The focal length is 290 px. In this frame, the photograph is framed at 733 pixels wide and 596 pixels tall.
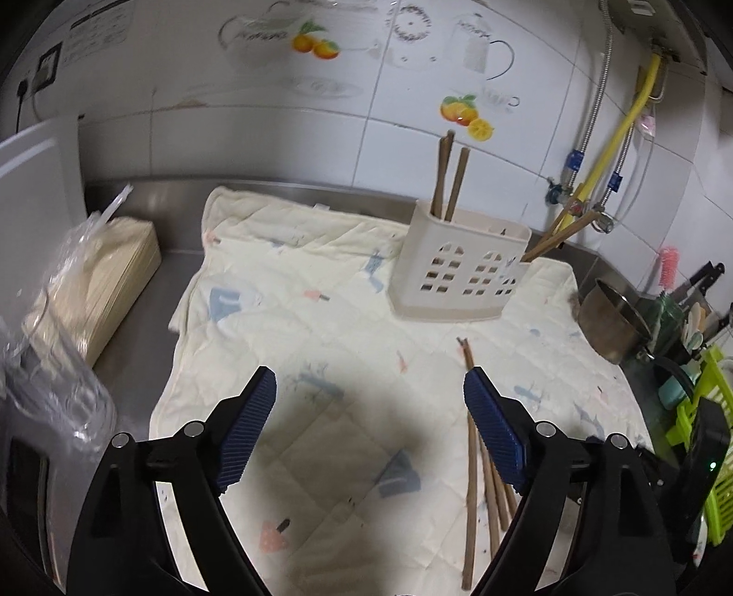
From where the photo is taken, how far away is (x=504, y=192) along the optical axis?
446 mm

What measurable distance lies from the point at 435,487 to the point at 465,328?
0.762 feet

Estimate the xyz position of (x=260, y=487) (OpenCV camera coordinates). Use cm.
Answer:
(-8.2, 14.7, 17.5)

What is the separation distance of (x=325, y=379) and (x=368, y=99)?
36.0cm

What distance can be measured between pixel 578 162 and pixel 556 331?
1.041 ft

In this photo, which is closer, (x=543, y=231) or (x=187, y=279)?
(x=187, y=279)

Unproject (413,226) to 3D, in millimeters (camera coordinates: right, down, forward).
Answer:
(56, -84, 327)

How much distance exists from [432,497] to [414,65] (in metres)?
0.503

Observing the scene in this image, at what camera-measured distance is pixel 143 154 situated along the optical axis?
29.8cm

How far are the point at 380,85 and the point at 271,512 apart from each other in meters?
0.485

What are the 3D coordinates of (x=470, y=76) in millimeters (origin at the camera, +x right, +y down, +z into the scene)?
(154, -328, 308)

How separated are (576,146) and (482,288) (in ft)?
1.249

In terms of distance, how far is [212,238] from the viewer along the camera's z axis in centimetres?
36.2

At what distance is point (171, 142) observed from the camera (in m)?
0.303

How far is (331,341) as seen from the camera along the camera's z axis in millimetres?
314

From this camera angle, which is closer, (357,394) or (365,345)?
(357,394)

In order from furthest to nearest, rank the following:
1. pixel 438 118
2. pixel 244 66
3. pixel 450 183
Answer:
pixel 450 183 → pixel 438 118 → pixel 244 66

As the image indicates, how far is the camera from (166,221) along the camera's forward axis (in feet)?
1.154

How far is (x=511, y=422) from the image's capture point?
7.5cm

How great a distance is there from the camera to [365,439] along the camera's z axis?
0.765ft

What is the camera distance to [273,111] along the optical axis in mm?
315

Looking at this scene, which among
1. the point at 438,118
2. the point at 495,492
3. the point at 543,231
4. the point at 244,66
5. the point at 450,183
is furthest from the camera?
the point at 543,231
